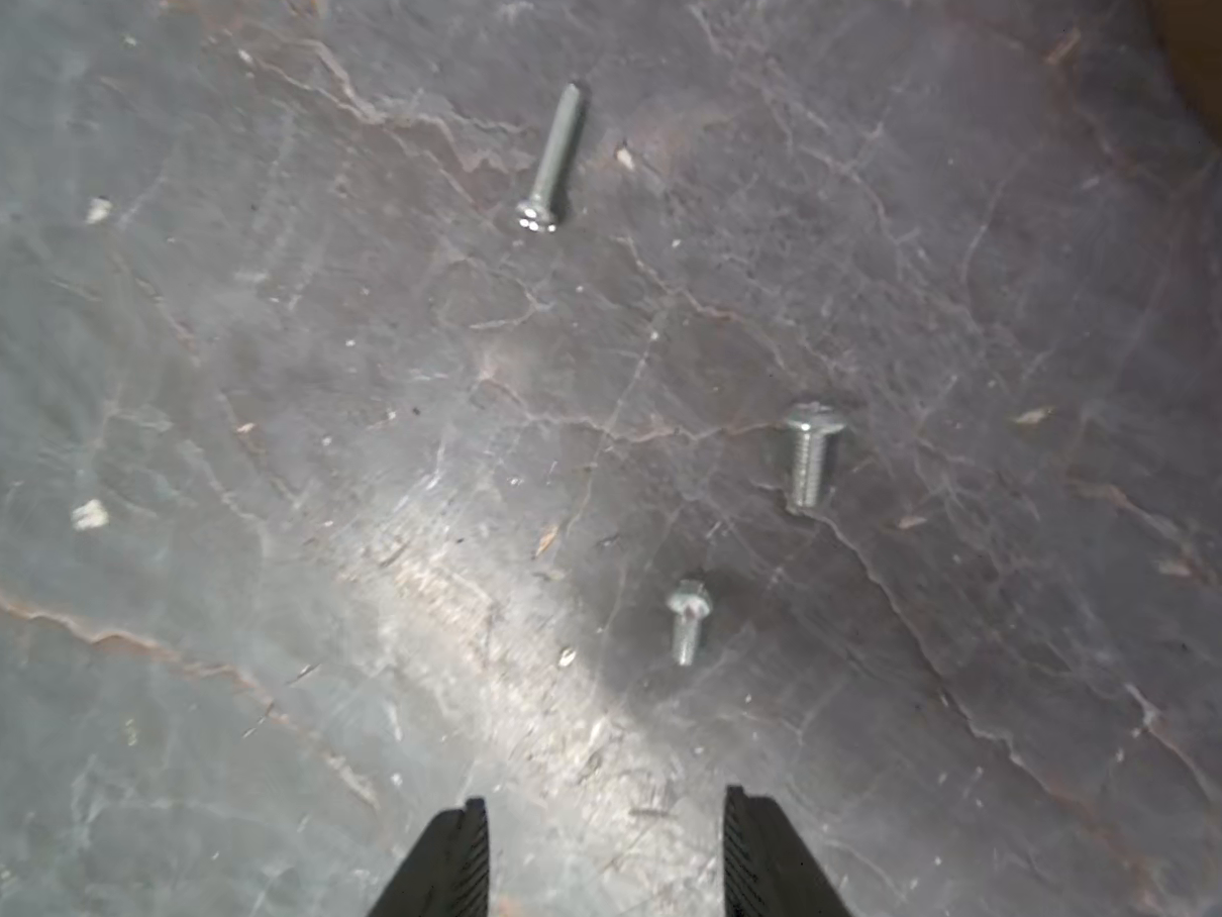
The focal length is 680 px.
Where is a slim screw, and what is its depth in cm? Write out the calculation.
Pixel: (691, 605)
Edge pixels: (686, 580), (695, 657)
Apparent size = sqrt((695 - 686)**2 + (657 - 580)**2) = 78 px
True size ~ 1.4 cm
Depth = focal length * true size / apparent size = 680 * 1.4 / 78 = 12.2 cm
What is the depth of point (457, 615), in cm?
13.3
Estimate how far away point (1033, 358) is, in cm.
11.2
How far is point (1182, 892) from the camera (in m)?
0.12
